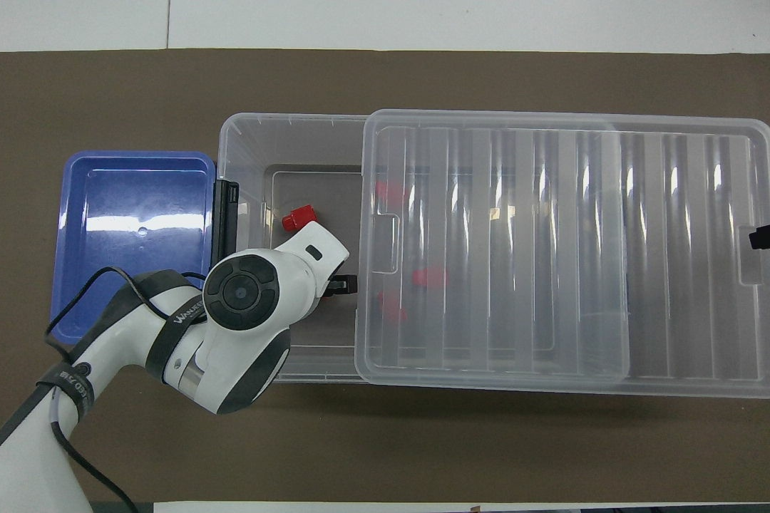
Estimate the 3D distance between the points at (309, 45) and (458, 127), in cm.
37.1
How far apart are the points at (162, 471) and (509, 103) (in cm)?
87.7
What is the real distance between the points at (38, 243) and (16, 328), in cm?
15.1
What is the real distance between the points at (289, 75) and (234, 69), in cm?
10.2
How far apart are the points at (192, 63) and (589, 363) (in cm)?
83.2
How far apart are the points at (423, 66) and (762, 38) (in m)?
0.64
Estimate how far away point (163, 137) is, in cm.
88.1
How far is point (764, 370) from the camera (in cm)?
65.2
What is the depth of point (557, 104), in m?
0.89
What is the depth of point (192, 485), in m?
0.81
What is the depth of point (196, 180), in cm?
86.9
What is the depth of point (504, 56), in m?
0.90
